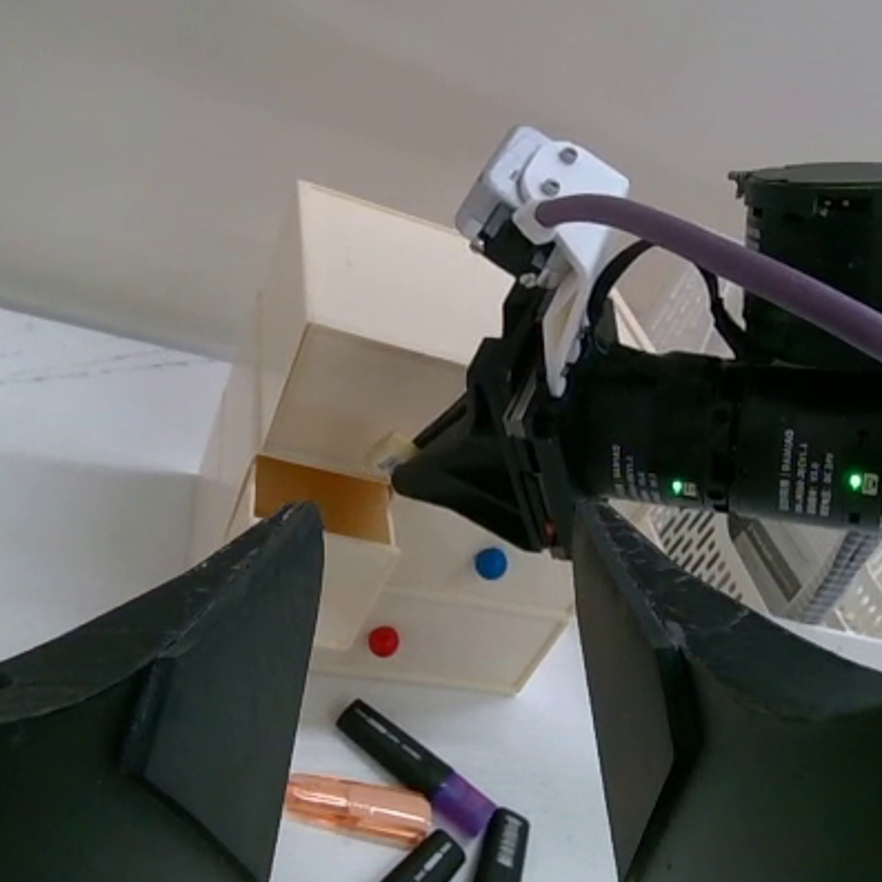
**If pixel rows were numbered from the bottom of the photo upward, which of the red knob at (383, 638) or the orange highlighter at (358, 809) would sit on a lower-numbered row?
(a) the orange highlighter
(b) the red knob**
a

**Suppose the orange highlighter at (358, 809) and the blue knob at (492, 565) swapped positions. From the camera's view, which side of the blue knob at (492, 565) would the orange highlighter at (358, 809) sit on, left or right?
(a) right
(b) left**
a

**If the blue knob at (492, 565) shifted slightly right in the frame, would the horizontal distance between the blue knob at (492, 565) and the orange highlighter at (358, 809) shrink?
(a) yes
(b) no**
b

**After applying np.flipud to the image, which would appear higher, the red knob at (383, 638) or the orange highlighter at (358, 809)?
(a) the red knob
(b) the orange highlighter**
b

